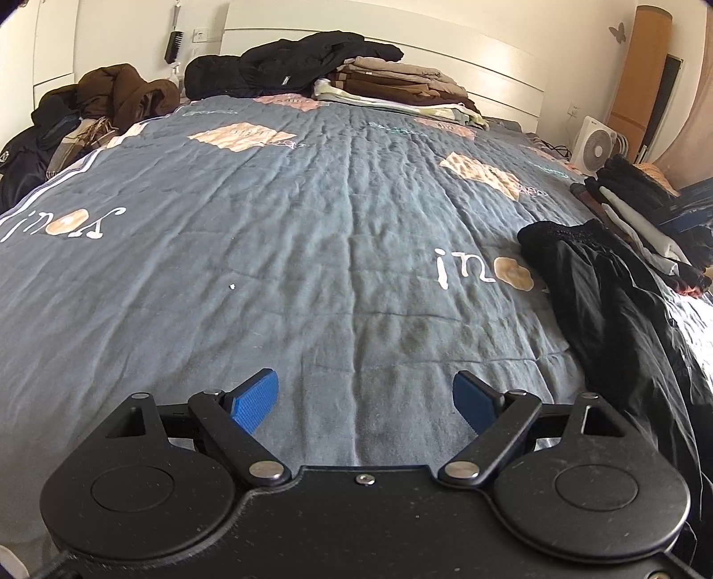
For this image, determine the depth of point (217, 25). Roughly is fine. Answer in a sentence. I'd estimate 117 cm.
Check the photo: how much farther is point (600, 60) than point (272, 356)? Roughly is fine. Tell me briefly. By about 102 cm.
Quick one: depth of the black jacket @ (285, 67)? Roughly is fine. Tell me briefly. About 97 cm.
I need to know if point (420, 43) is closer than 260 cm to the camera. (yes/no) Yes
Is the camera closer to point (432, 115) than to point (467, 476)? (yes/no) No
